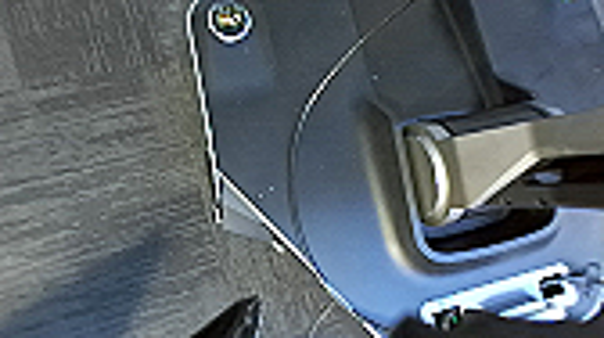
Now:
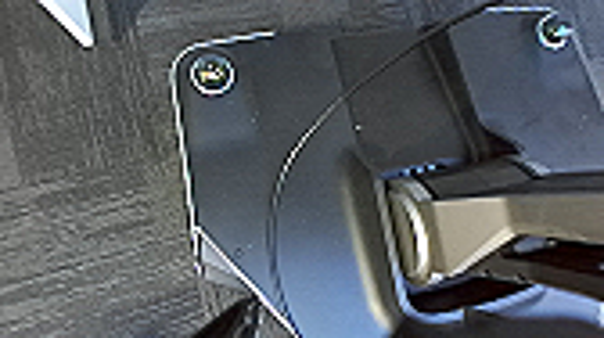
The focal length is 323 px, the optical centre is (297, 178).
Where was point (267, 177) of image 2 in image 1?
[286, 125]
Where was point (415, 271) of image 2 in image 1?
[433, 210]
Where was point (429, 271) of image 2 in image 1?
[447, 209]
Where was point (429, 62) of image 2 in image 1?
[444, 14]
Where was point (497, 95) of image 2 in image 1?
[512, 46]
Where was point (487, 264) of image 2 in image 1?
[508, 192]
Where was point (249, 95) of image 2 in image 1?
[267, 41]
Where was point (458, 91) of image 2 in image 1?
[473, 42]
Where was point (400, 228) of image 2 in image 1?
[420, 170]
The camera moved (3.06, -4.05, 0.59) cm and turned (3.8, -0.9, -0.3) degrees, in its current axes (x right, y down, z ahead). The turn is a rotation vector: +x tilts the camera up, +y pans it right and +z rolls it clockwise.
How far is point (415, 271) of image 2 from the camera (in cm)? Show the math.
Match in image 1: (433, 210)
Lens distortion: small
With the camera's turn undone = (433, 210) rotated by (-3.8, 0.9, 0.3) degrees = (440, 233)
Parallax in y = 233 − 271 = -38 px
Pixels from centre = 233 − 178 = 55 px
Depth = (focal length × move down − pixels from centre × move ahead) / parallax = (323 × (-4.05) − 55 × 0.59) / (-38) = (-1308.15 − 32.45) / (-38) = -1340.6 / (-38) = 35.3 cm
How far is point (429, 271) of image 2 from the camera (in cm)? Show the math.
Match in image 1: (447, 209)
Lens distortion: small
With the camera's turn undone = (447, 209) rotated by (-3.8, 0.9, 0.3) degrees = (454, 232)
Parallax in y = 232 − 271 = -39 px
Pixels from centre = 232 − 178 = 54 px
Depth = (focal length × move down − pixels from centre × move ahead) / parallax = (323 × (-4.05) − 54 × 0.59) / (-39) = (-1308.15 − 31.86) / (-39) = -1340.01 / (-39) = 34.4 cm
